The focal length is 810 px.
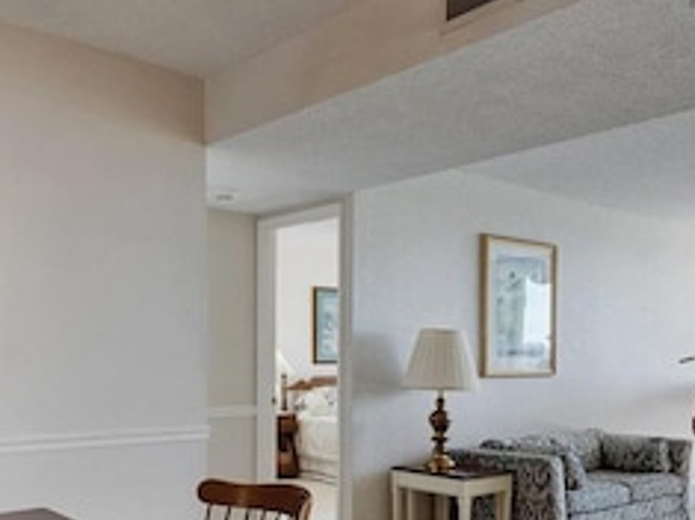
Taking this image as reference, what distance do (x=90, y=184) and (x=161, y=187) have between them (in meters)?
0.33

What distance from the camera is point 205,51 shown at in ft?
12.6

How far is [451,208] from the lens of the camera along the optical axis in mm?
5507

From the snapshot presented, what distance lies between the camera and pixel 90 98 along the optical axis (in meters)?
3.90

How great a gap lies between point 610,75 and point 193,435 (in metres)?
2.54

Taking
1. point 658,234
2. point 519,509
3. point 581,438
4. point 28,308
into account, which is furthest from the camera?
point 658,234

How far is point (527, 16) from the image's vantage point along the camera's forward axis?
2484mm

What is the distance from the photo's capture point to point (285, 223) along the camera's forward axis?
228 inches

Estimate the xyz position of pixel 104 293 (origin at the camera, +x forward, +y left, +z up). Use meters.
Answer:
(3.85, 1.03, -0.17)

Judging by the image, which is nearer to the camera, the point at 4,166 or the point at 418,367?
the point at 4,166

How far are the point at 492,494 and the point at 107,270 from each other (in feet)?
8.02

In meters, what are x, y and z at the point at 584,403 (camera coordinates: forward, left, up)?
(6.19, -1.91, -1.15)

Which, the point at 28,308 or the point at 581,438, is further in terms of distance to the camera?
the point at 581,438

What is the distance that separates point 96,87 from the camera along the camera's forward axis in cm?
391

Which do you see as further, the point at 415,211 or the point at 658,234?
the point at 658,234

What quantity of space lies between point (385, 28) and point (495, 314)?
2959 mm

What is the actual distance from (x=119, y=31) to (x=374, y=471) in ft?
9.00

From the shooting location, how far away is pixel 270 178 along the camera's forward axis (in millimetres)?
4846

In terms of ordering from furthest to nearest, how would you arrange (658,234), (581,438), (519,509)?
(658,234)
(581,438)
(519,509)

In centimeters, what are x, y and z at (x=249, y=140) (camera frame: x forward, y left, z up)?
(403, 41, 54)

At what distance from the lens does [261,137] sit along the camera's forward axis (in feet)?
13.0

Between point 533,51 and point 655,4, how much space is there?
49cm

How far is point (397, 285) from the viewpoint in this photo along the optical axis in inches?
204
